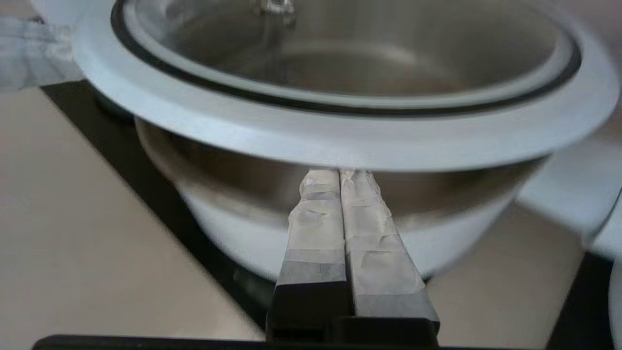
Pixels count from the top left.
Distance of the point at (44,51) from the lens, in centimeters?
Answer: I'd say 16.6 cm.
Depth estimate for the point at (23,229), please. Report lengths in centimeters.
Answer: The point at (23,229) sits about 29.6 cm away.
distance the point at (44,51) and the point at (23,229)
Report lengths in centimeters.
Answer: Somewhere around 22.1 cm.
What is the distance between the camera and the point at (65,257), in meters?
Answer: I'd say 0.274 m.
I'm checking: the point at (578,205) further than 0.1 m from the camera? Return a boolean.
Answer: True
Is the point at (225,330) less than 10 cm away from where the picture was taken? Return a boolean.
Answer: False
